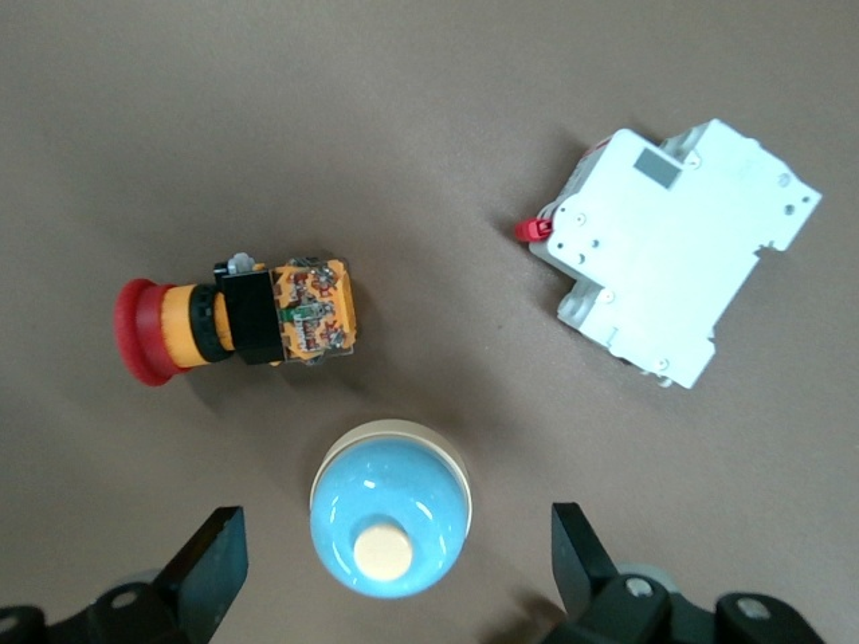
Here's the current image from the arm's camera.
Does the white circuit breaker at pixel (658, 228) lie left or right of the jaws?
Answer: Pretty sure it's right.
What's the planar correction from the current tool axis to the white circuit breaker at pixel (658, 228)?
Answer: Move the gripper 3.2 in to the right and 3.5 in up.
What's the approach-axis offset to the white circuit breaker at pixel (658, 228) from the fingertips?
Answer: Estimated 0.3 in.
